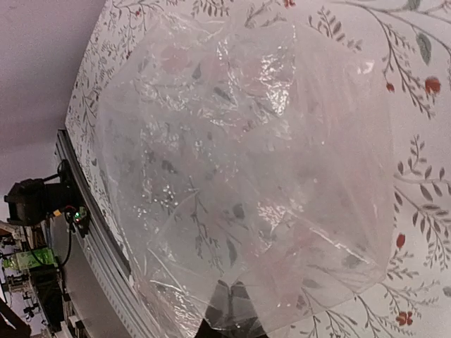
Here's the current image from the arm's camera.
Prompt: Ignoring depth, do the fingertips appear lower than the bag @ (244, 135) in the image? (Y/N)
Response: Y

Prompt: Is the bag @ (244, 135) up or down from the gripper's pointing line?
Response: up

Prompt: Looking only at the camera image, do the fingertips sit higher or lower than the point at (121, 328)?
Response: higher

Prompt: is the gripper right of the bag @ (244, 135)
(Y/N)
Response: N

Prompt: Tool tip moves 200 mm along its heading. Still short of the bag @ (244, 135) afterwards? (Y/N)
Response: N

